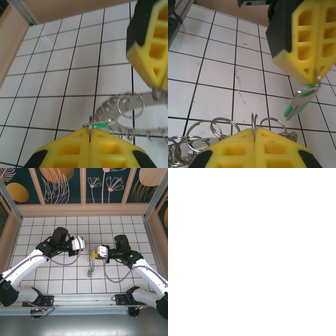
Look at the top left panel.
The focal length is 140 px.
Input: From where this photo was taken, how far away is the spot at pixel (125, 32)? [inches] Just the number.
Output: 18.2
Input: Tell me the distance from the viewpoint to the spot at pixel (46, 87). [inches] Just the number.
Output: 18.4
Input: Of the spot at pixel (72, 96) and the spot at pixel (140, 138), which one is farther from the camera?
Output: spot at pixel (72, 96)
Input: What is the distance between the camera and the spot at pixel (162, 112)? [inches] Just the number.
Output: 11.9
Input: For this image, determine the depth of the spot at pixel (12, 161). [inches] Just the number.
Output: 15.0
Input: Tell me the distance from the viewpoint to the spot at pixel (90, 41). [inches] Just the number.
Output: 19.7
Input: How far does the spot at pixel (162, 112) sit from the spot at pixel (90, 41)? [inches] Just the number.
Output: 13.1
